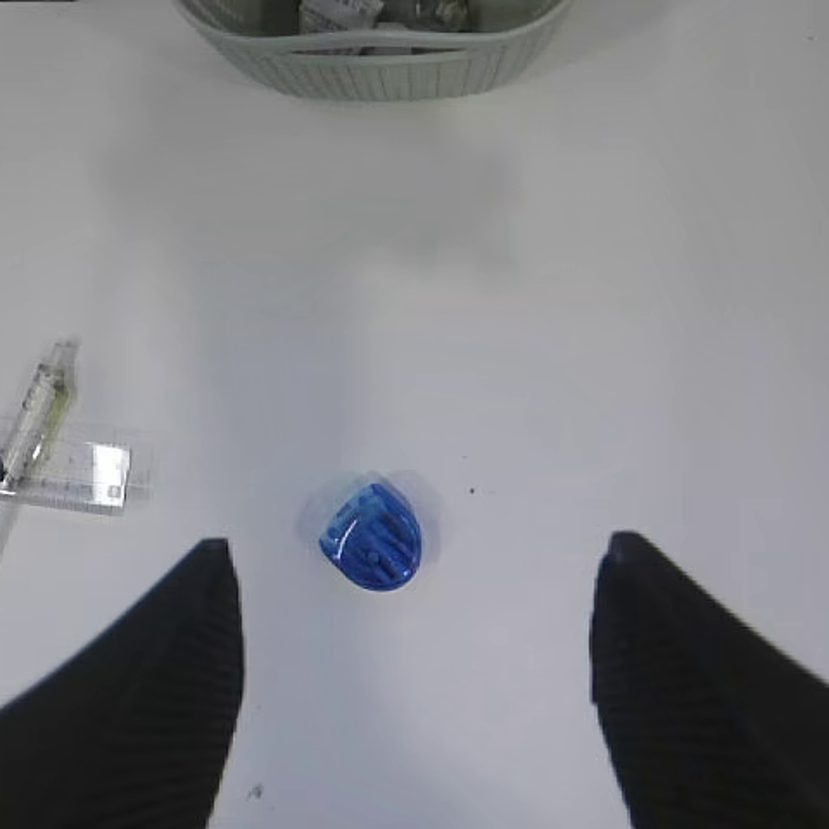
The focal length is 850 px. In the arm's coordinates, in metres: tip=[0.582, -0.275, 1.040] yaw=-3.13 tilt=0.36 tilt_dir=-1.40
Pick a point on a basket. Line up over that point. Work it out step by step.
Basket: at (472, 61)
Going straight down, the gripper lands at: (434, 402)
Offset right in the picture ≈ 0.014 m
Offset up in the picture ≈ 0.125 m
Picture right, in the arm's axes = (cos(yaw), sin(yaw)) = (cos(-3.13), sin(-3.13)) = (-1.000, -0.012)
Picture up, in the arm's axes = (-sin(yaw), cos(yaw)) = (0.012, -1.000)
Move = offset right × picture right + offset up × picture up = 0.014 × (-1.000, -0.012) + 0.125 × (0.012, -1.000) = (-0.013, -0.125) m
Goal = tip + move = (0.582, -0.275) + (-0.013, -0.125) = (0.569, -0.400) m
Length of the move = √((-0.013)² + (-0.125)²) = 0.126 m
Already lined up (within 0.02 m)? 0.126 ≥ 0.02, so no
